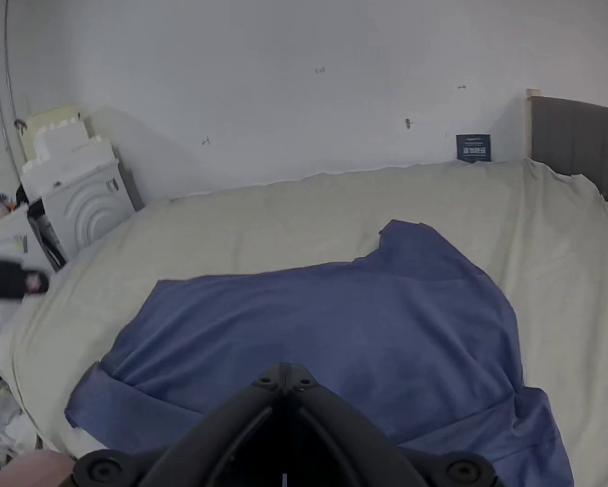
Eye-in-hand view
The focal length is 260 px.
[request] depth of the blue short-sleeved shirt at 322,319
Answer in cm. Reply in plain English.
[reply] Roughly 36.3 centimetres.
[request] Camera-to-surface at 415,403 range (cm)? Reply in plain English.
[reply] About 22.8 centimetres.
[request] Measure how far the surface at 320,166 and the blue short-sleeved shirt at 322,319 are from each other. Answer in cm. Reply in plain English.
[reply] Close to 95.2 centimetres.
